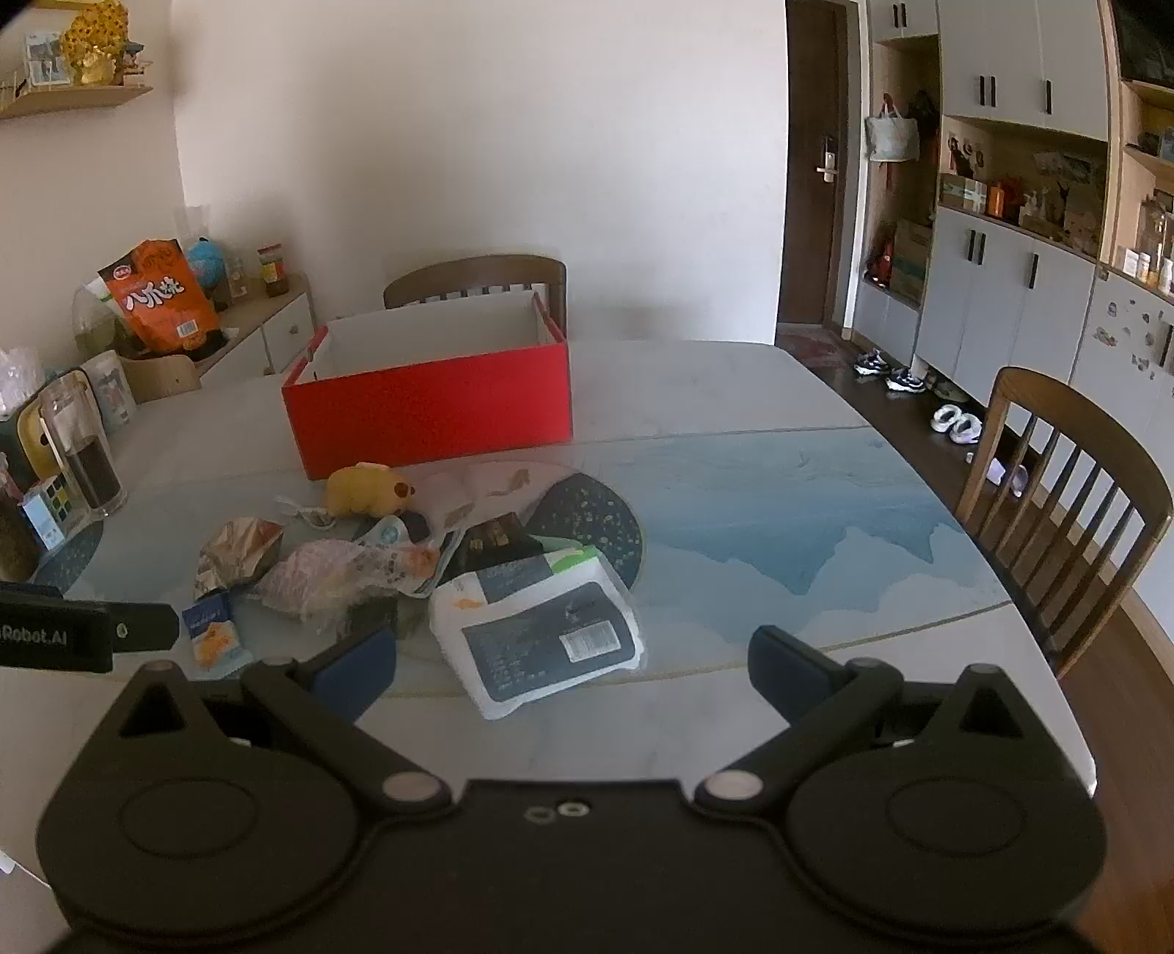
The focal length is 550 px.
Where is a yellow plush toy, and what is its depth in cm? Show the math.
Position in the image: (364, 490)
Edge pixels: (368, 515), (369, 463)
Size in pixels = sqrt((369 - 368)**2 + (515 - 463)**2) = 52 px
Physical size ~ 4.5 cm
Depth = focal length * physical size / size in pixels = 550 * 4.5 / 52 = 47.6 cm
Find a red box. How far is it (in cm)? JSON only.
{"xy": [434, 412], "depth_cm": 50.9}
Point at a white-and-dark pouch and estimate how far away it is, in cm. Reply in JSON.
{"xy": [544, 632], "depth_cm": 30.8}
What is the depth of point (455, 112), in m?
1.056
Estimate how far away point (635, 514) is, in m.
0.462
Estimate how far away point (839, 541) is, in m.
0.421
